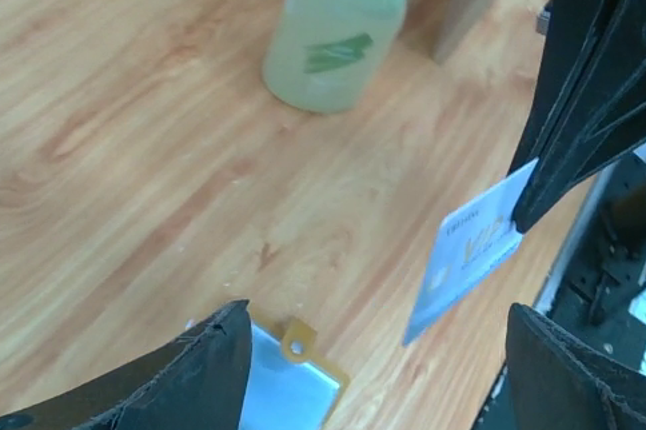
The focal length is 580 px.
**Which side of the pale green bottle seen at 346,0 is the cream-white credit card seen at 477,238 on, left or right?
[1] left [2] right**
[2]

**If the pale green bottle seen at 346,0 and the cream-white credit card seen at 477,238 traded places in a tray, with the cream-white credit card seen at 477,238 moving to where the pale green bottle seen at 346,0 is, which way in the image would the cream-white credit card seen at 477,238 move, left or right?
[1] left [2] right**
[1]

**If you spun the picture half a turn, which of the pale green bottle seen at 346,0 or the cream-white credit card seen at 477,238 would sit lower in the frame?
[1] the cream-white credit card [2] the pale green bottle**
[2]

